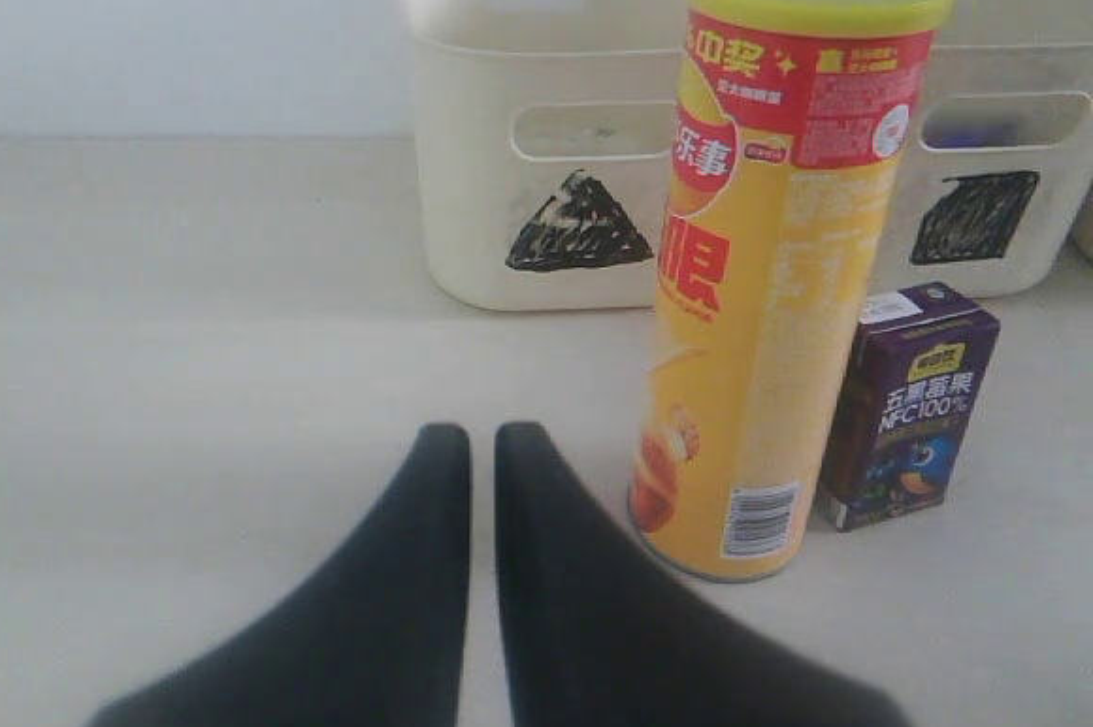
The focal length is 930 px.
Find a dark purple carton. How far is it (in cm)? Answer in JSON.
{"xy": [924, 339], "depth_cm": 30.8}
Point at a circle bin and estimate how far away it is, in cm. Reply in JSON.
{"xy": [547, 34], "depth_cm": 63.9}
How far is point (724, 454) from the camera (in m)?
0.305
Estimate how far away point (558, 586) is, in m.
0.076
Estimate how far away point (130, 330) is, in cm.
47.4
